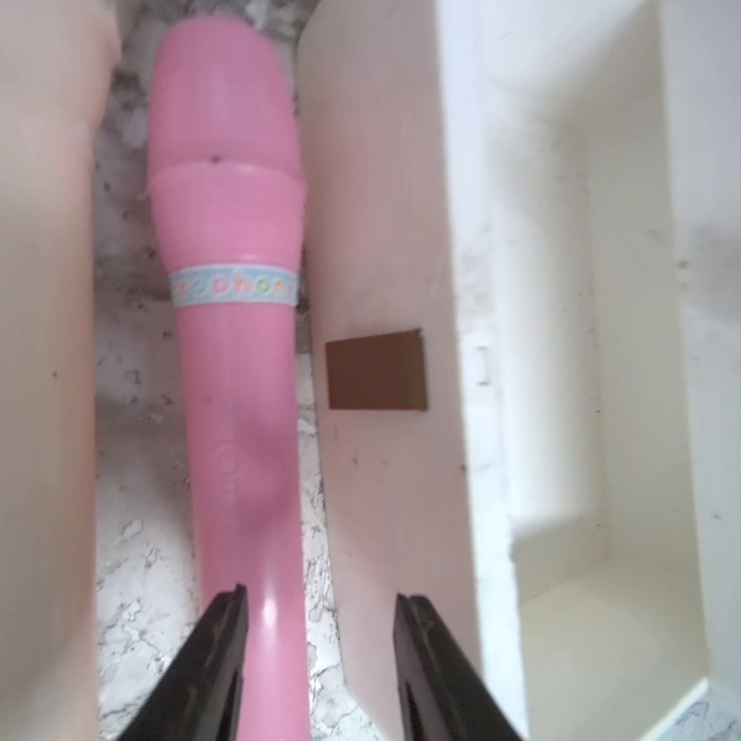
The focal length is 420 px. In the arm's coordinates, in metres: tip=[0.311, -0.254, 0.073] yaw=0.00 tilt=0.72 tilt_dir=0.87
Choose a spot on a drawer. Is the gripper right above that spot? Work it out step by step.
Drawer: pixel (382, 481)
Where the gripper would land: (283, 581)
Error right in the image ≈ 0.032 m
Error up in the image ≈ 0.023 m
Image right, in the arm's axes = (cos(yaw), sin(yaw)) = (cos(0.00), sin(0.00)) = (1.000, 0.000)
Image up, in the arm's axes = (-sin(yaw), cos(yaw)) = (0.000, 1.000)
Move = error right × image right + error up × image up = 0.032 × (1.000, 0.000) + 0.023 × (0.000, 1.000) = (0.032, 0.023) m
Target = tip + move = (0.311, -0.254) + (0.032, 0.023) = (0.343, -0.231) m
Distance to move = √(0.032² + 0.023²) = 0.039 m
Lined up (within 0.02 m)? 0.039 ≥ 0.02, so no
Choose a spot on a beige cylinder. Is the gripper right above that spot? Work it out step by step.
Beige cylinder: pixel (9, 385)
Where the gripper would land: (283, 581)
Error right in the image ≈ -0.063 m
Error up in the image ≈ 0.049 m
Image right, in the arm's axes = (cos(yaw), sin(yaw)) = (cos(0.00), sin(0.00)) = (1.000, 0.000)
Image up, in the arm's axes = (-sin(yaw), cos(yaw)) = (0.000, 1.000)
Move = error right × image right + error up × image up = -0.063 × (1.000, 0.000) + 0.049 × (0.000, 1.000) = (-0.063, 0.049) m
Target = tip + move = (0.311, -0.254) + (-0.063, 0.049) = (0.248, -0.205) m
Distance to move = √((-0.063)² + 0.049²) = 0.080 m
Lined up (within 0.02 m)? 0.080 ≥ 0.02, so no
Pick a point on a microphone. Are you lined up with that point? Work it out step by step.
Microphone: pixel (239, 385)
Where the gripper would land: (283, 581)
Error right in the image ≈ -0.014 m
Error up in the image ≈ 0.050 m
Image right, in the arm's axes = (cos(yaw), sin(yaw)) = (cos(0.00), sin(0.00)) = (1.000, 0.000)
Image up, in the arm's axes = (-sin(yaw), cos(yaw)) = (0.000, 1.000)
Move = error right × image right + error up × image up = -0.014 × (1.000, 0.000) + 0.050 × (0.000, 1.000) = (-0.014, 0.050) m
Target = tip + move = (0.311, -0.254) + (-0.014, 0.050) = (0.297, -0.204) m
Distance to move = √((-0.014)² + 0.050²) = 0.052 m
Lined up (within 0.02 m)? 0.052 ≥ 0.02, so no
